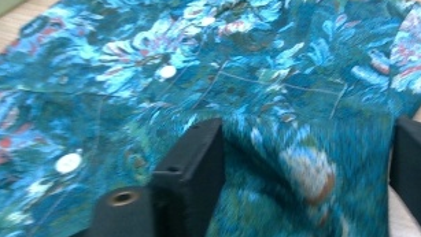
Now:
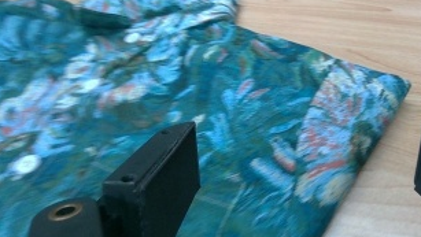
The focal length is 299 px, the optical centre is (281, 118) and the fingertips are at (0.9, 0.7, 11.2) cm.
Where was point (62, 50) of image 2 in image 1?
out of view
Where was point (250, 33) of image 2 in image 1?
out of view
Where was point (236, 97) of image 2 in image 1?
[335, 26]
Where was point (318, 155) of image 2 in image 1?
[409, 61]
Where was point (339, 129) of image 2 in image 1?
out of view
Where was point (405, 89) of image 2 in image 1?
out of view
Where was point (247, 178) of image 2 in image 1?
[349, 80]
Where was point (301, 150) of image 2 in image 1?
[394, 58]
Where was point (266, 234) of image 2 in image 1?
[374, 106]
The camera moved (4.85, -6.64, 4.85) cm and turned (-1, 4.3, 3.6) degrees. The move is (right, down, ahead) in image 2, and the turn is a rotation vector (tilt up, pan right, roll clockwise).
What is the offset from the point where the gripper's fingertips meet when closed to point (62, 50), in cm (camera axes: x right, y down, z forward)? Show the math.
Match in image 1: out of view, so can't triangulate
Depth by eye ~ 25.1 cm
Right of the camera ~ -18.6 cm
Down from the camera ~ -5.9 cm
Offset = (right, down, depth) - fingertips = (-18.6, -5.9, 25.1) - (0.9, 0.7, 11.2) = (-19.5, -6.6, 13.9) cm
Between the fingers? no
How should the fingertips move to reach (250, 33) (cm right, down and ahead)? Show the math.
Match in image 1: out of view, so can't triangulate
Depth by eye ~ 22.4 cm
Right of the camera = (x - centre x) * depth / focal length = (250 - 281) * 22.4 / 299 = -2.3 cm
Down from the camera = (y - centre y) * depth / focal length = (33 - 118) * 22.4 / 299 = -6.4 cm
Offset = (right, down, depth) - fingertips = (-2.3, -6.4, 22.4) - (0.9, 0.7, 11.2) = (-3.2, -7.1, 11.2) cm
Between the fingers? no
